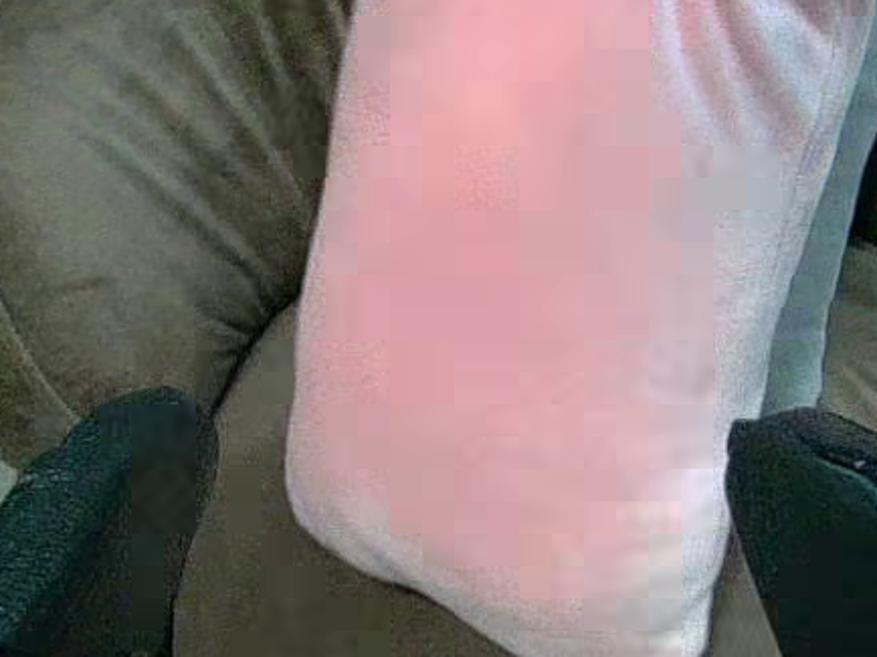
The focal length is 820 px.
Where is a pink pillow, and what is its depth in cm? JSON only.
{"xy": [552, 292], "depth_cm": 34.2}
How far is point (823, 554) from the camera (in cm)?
8.2
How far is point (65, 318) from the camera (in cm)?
52.6
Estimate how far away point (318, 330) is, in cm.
40.5
